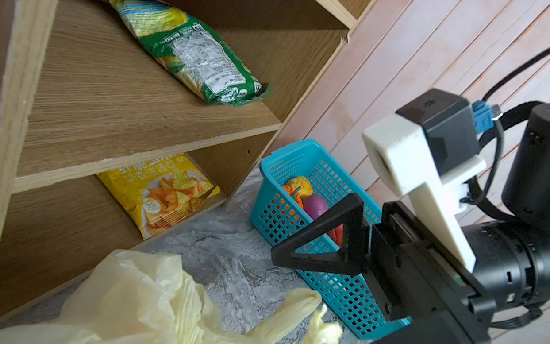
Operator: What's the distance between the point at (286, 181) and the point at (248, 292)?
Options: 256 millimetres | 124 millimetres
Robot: 256 millimetres
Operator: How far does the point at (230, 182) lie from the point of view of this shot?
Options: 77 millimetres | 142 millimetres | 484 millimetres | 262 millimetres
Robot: 484 millimetres
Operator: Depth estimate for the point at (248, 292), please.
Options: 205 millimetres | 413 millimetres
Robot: 413 millimetres
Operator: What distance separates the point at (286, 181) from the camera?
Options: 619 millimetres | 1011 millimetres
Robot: 619 millimetres
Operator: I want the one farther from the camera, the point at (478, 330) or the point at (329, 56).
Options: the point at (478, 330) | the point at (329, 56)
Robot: the point at (329, 56)
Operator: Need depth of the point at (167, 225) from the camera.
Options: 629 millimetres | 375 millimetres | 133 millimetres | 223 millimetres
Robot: 375 millimetres
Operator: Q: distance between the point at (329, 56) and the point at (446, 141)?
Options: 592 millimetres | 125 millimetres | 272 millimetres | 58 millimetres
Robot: 272 millimetres
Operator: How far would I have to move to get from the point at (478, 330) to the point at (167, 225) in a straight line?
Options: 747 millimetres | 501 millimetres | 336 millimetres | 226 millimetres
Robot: 336 millimetres
